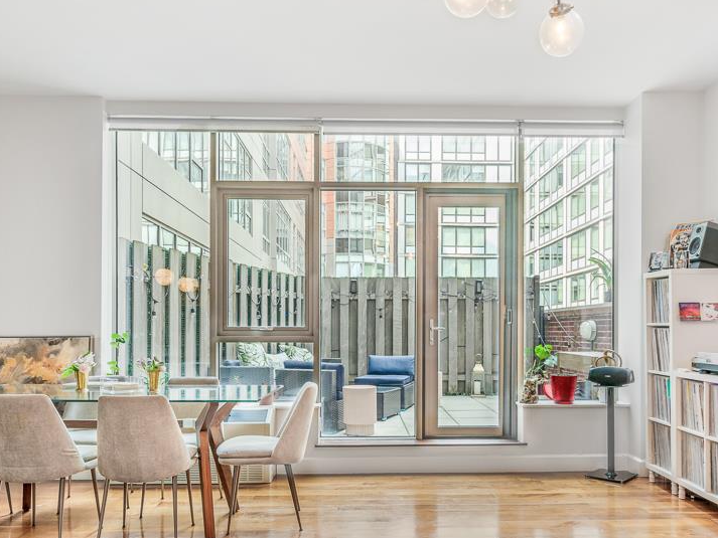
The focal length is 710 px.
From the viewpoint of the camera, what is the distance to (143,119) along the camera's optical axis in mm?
5786

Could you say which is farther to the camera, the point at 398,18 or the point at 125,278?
the point at 125,278

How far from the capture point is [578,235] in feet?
19.2

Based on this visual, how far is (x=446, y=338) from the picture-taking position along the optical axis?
587 cm

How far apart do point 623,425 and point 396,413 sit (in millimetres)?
1831

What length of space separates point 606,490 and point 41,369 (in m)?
4.25

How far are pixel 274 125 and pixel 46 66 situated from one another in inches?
65.0

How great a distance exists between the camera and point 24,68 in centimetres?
513

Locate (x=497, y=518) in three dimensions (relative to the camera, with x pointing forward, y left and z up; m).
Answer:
(4.17, -0.85, -1.52)

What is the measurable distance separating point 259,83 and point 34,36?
4.92 ft

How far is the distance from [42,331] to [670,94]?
5147 mm

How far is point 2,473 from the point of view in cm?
368

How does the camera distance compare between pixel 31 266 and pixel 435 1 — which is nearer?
pixel 435 1

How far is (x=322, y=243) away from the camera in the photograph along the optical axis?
587 centimetres

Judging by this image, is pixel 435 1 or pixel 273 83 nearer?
pixel 435 1

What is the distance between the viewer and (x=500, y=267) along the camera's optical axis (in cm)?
592

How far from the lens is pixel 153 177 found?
588 cm

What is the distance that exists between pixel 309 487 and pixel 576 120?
3572 mm

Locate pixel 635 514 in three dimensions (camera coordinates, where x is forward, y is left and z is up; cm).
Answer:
(424, -172, -153)

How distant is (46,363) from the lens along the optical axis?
17.6ft

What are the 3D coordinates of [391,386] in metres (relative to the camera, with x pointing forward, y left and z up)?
(5.82, -0.27, -0.99)
